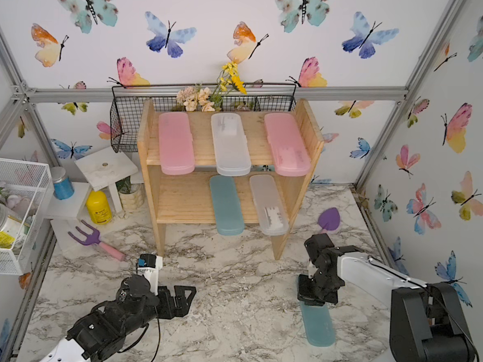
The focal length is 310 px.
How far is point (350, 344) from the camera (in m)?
0.852
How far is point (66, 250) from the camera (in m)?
1.043
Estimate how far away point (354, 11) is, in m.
0.815
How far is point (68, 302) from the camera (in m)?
0.928
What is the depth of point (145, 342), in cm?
85.5
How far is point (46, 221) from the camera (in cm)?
111.4
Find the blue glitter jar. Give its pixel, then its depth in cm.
(63, 188), 96.2 cm
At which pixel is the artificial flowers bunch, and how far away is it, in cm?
(192, 99), 83.9 cm
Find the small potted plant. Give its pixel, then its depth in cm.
(131, 195), 108.4 cm
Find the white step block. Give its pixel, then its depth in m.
(62, 213), 0.967 m
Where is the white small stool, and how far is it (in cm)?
(105, 168), 97.3 cm
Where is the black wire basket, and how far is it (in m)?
(127, 103), 0.958 m
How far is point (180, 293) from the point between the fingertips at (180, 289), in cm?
9.9
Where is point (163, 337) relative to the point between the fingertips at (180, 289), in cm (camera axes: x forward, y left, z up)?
8.7, 5.3, -15.5
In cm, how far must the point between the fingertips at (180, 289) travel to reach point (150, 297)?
19.1
